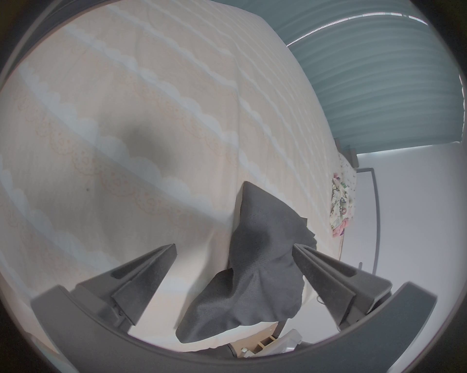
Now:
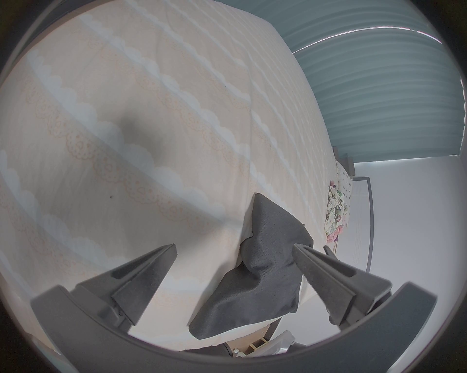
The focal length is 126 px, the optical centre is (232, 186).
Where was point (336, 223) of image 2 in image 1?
[342, 216]
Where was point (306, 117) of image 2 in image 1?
[303, 107]
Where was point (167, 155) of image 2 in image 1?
[143, 145]
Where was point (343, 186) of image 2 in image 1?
[347, 178]
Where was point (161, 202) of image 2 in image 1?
[137, 194]
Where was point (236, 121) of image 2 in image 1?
[221, 108]
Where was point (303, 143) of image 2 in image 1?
[302, 133]
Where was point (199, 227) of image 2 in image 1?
[181, 220]
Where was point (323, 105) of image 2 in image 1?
[322, 97]
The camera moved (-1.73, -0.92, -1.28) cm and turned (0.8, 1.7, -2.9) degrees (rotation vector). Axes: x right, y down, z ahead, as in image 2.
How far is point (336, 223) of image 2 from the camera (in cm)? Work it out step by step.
Same point in image 1: (342, 216)
Lens distortion: too large to triangulate
Depth by eye: about 57.8 cm
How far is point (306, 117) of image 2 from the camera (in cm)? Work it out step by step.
Same point in image 1: (303, 107)
Lens distortion: too large to triangulate
Depth by eye: about 40.7 cm
